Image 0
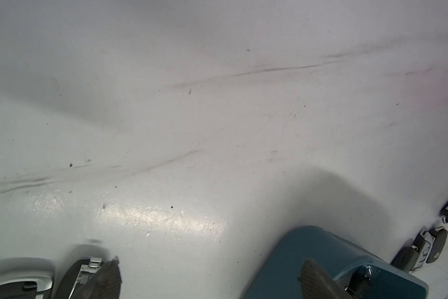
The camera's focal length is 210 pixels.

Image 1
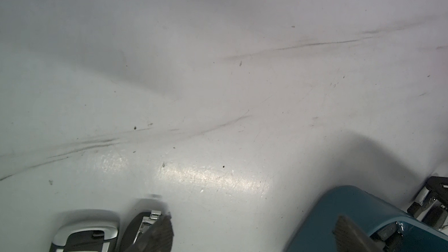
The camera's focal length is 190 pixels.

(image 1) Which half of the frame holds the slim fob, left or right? left
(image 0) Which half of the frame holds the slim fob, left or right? left
